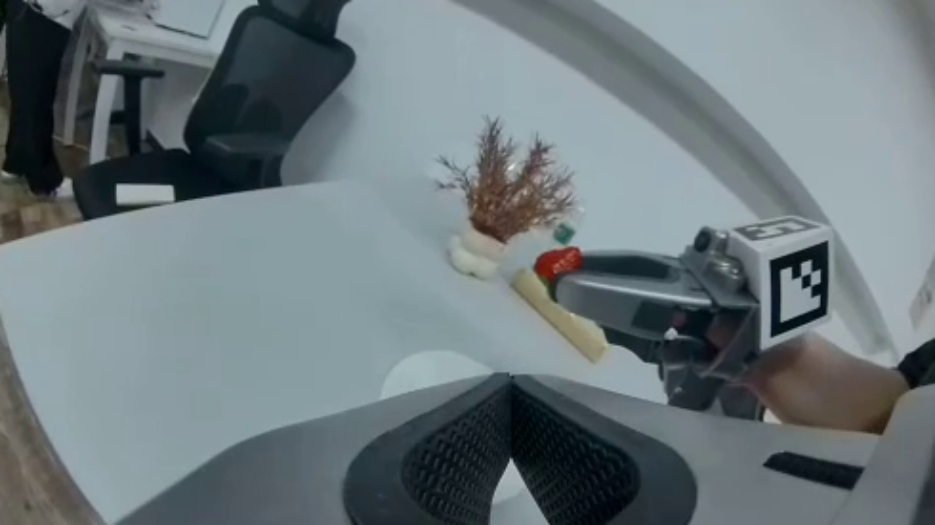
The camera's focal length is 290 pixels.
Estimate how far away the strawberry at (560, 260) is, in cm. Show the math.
Real size ≈ 3.7 cm
Edges: (537, 273), (581, 250)
Apparent size = √((581 - 537)² + (273 - 250)²) = 50 px
Depth = focal length × real size / apparent size = 290 × 3.7 / 50 = 21.5 cm
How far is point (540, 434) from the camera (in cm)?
8.6
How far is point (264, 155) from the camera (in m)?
0.507
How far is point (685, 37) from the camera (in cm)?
64.7
